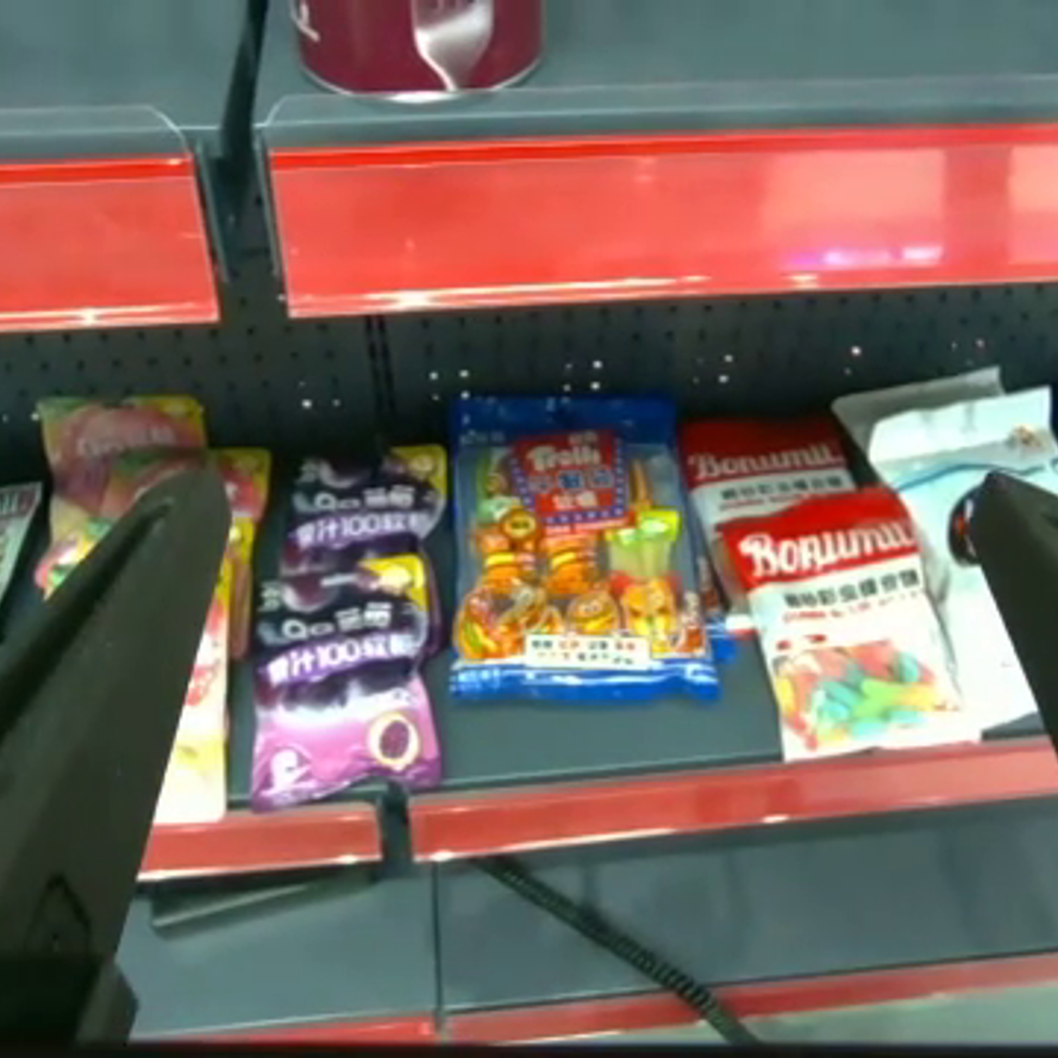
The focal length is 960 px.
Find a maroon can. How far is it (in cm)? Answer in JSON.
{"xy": [380, 45], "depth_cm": 23.2}
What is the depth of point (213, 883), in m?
0.882
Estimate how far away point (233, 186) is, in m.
0.243
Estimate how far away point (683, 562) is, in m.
0.634
